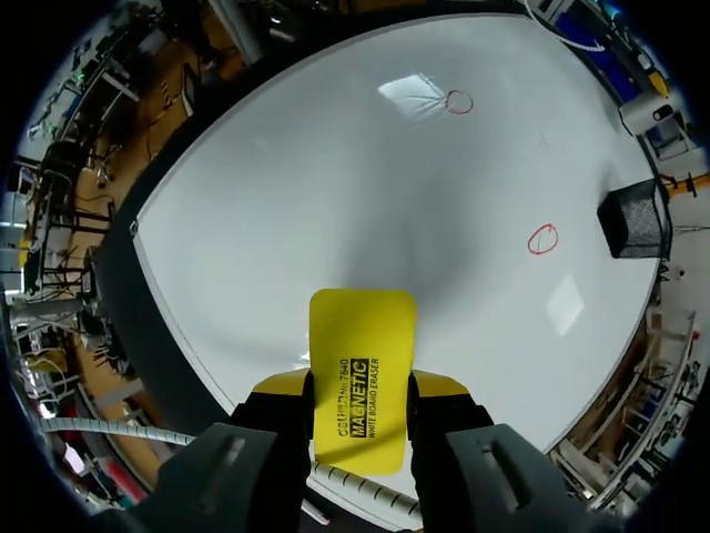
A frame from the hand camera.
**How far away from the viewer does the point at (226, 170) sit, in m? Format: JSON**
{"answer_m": 0.184}

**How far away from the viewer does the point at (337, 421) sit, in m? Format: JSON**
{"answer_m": 0.089}

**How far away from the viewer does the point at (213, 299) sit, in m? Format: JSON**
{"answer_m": 0.185}

